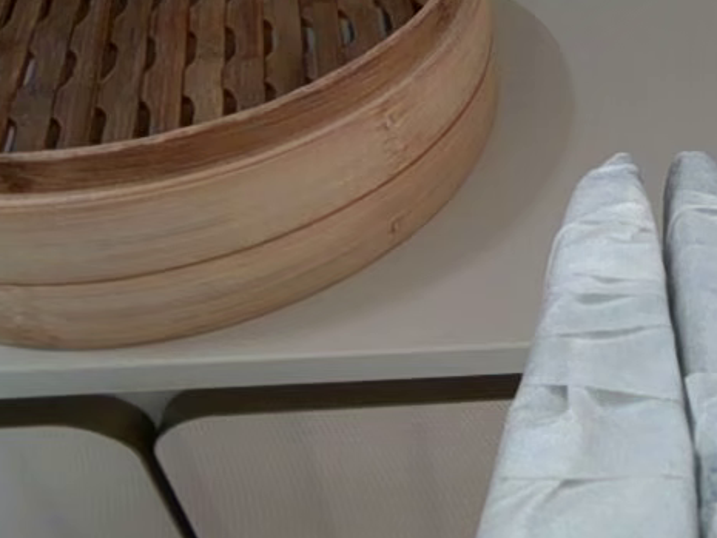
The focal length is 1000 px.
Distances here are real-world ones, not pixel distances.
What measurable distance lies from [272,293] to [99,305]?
5.2 centimetres

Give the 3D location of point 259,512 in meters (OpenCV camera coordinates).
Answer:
(-0.034, 0.088, 0.379)

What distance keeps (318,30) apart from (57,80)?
106 mm

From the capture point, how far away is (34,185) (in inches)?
12.05

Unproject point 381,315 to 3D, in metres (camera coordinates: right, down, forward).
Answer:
(0.009, 0.015, 0.338)

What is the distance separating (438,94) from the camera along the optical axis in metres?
0.34

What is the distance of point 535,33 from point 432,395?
0.650 feet

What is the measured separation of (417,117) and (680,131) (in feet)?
0.39

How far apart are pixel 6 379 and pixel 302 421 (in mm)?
93

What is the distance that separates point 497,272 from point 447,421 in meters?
0.05

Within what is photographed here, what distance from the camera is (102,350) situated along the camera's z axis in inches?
13.48

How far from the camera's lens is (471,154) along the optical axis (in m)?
0.38

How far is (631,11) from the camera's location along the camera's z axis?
1.472 ft

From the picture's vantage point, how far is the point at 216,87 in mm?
410

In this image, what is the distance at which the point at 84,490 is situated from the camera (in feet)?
1.23

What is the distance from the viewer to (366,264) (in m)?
0.35

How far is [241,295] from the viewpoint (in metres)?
0.34

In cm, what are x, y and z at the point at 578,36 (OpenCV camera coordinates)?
(10.0, -10.6, 44.1)
